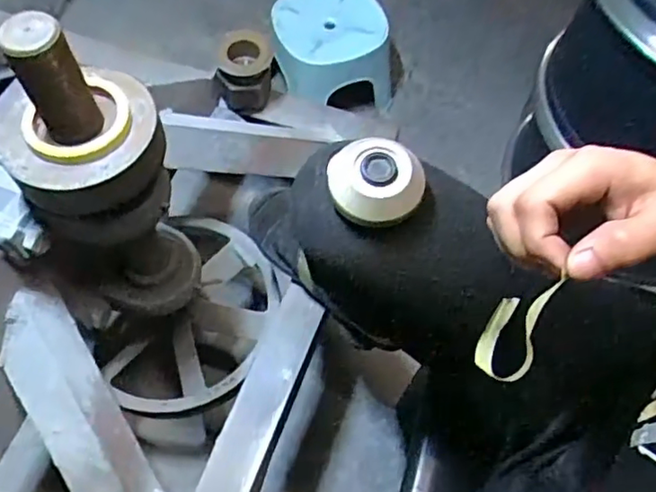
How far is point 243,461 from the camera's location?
2.404ft

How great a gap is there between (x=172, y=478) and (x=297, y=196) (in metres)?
0.695

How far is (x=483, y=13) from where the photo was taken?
1.469m

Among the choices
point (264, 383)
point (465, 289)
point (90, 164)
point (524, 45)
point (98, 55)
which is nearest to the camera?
point (465, 289)

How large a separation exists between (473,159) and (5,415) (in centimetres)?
95.6

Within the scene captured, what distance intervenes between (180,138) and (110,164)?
0.273 m

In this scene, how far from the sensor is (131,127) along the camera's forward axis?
564 mm

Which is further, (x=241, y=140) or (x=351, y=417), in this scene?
(x=351, y=417)

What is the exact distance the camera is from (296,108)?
96.8cm

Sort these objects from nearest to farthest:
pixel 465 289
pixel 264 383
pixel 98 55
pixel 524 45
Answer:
pixel 465 289
pixel 264 383
pixel 98 55
pixel 524 45

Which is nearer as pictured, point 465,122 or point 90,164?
point 90,164

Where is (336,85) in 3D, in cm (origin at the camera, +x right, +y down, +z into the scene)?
(1.7, -31.3, 120.9)

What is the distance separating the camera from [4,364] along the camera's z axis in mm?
679

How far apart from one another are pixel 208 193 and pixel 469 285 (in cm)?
81.6

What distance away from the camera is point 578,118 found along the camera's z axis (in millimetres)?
1054

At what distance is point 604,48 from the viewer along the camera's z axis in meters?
0.988

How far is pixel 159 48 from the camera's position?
4.317 feet

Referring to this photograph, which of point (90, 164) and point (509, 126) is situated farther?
point (509, 126)

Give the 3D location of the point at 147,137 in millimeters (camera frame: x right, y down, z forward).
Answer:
(-165, -99, 567)

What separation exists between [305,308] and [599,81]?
627mm

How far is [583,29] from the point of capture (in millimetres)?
965

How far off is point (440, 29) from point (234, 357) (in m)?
0.864

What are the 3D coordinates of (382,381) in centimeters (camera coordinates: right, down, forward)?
(9.2, 22.9, 104.9)
